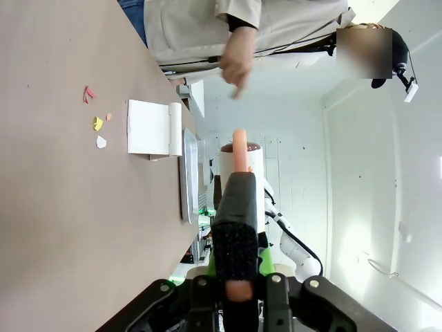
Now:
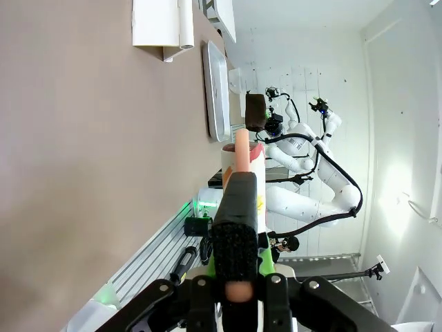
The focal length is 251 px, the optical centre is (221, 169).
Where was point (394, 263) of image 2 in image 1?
hidden
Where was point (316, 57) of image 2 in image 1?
[277, 126]
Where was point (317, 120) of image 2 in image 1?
[276, 187]
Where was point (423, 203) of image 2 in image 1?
[382, 259]
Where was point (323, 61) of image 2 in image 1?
[283, 129]
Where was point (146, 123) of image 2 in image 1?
[136, 223]
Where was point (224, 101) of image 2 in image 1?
[194, 181]
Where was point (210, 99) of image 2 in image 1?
[184, 182]
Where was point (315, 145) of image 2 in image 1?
[278, 221]
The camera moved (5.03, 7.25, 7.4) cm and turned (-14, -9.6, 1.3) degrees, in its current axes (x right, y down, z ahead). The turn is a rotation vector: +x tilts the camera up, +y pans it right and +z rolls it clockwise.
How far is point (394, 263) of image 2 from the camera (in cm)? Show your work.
Same point in image 1: hidden, so can't triangulate
Estimated depth ≈ 264.8 cm
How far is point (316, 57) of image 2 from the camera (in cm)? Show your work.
Same point in image 1: (277, 126)
Lens distortion: too large to triangulate
Estimated depth ≈ 349.4 cm
